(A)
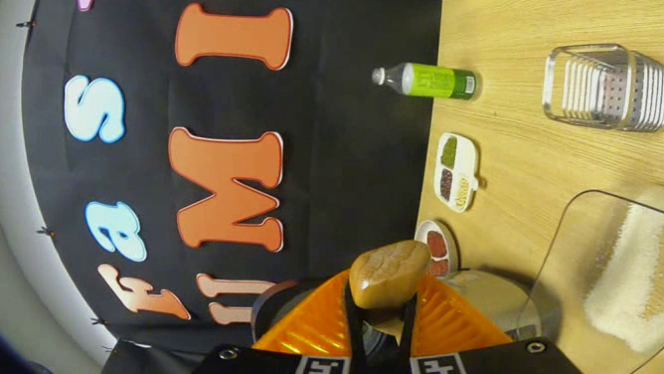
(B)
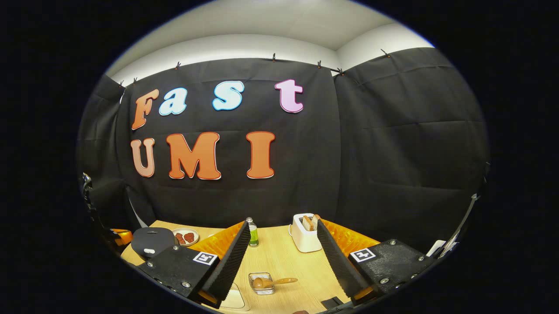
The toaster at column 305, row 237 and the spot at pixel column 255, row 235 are 25 cm apart.
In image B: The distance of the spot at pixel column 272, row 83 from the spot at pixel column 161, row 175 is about 105 cm.
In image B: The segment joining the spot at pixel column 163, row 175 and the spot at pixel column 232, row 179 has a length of 49 cm.
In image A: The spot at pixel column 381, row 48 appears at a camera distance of 72 cm.
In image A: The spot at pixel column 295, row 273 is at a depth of 95 cm.
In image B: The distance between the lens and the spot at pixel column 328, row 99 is 94 cm.
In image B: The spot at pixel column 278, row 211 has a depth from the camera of 90 cm.
